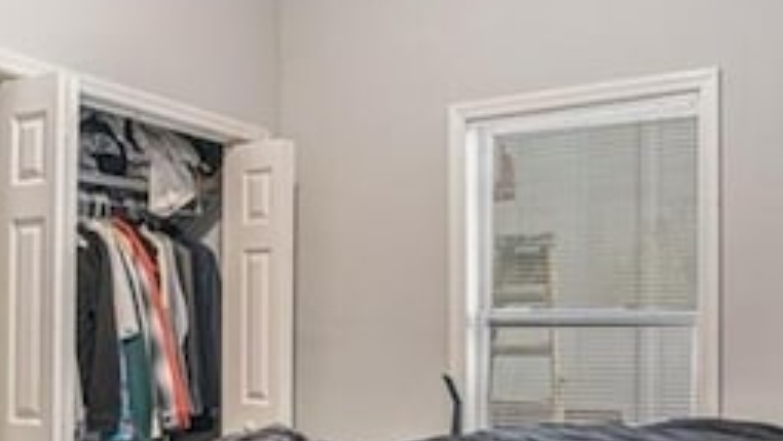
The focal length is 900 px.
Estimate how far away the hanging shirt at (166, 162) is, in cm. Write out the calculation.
Edge pixels: (147, 124), (167, 216)
Real span ≈ 37.1 cm
Span in the image = √((167 - 147)² + (216 - 124)²) = 94 px
Depth = focal length · real span / span in the image = 900 · 37.1 / 94 = 355.2 cm
